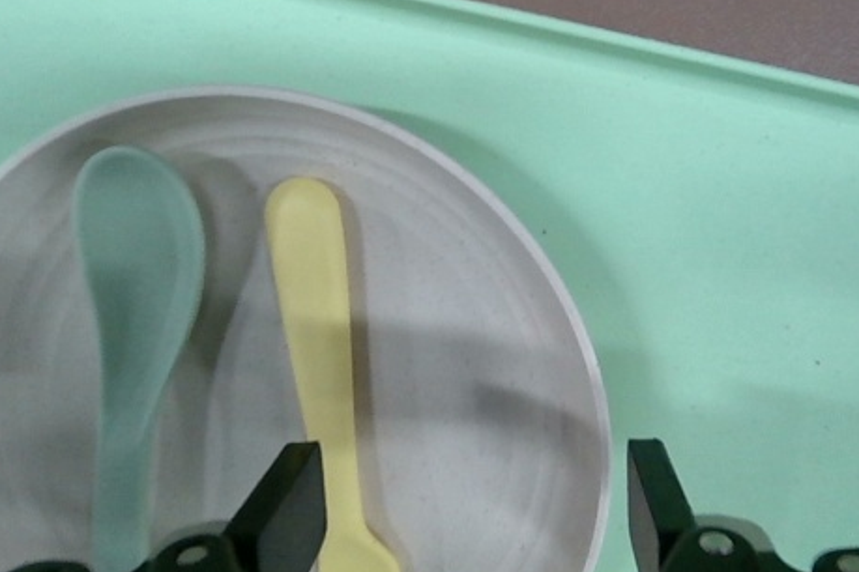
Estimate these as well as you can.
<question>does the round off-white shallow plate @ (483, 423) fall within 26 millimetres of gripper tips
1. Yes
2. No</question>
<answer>2</answer>
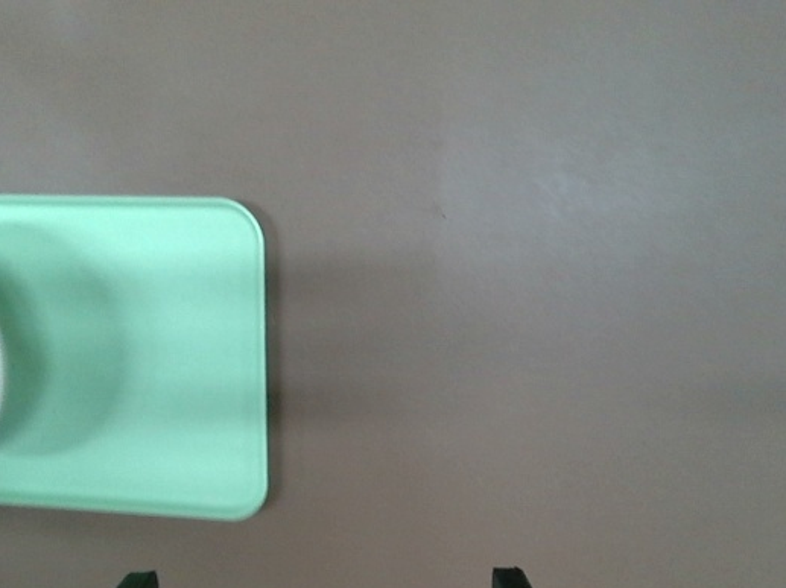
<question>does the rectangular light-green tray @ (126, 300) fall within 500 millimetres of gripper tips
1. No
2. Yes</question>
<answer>2</answer>
